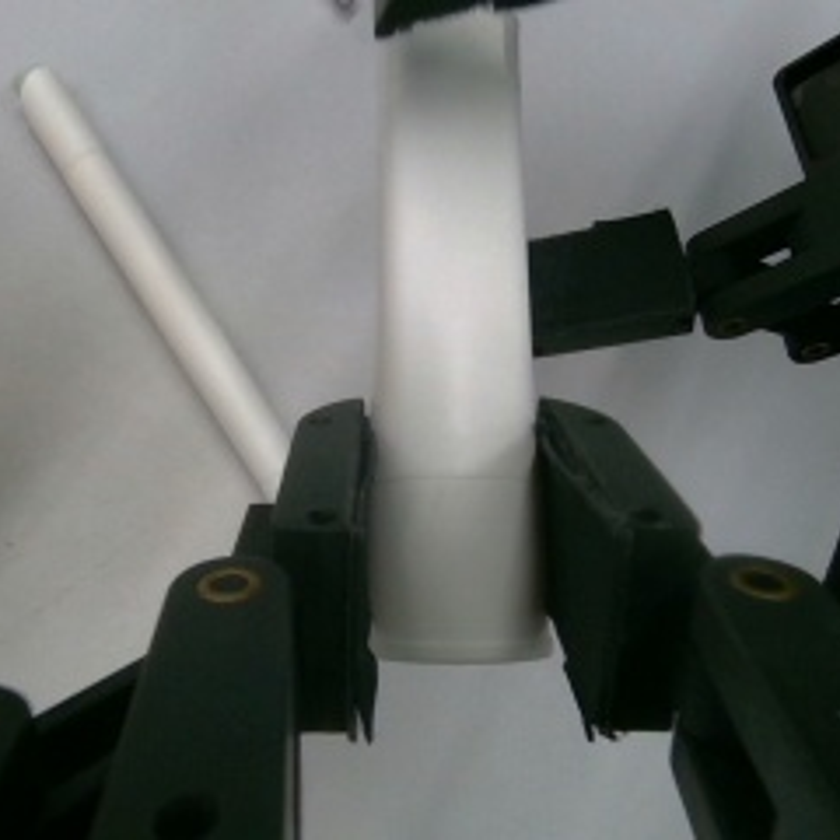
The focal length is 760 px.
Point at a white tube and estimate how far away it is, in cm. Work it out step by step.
Pixel: (453, 533)
Edges: (383, 337), (530, 337)
Span in the image = 530 - 383 = 147 px
Physical span ≈ 1.7 cm
Distance = focal length · physical span / span in the image = 760 · 1.7 / 147 = 8.8 cm
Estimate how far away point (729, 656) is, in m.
0.061
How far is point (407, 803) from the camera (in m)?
0.172
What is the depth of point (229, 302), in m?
0.193
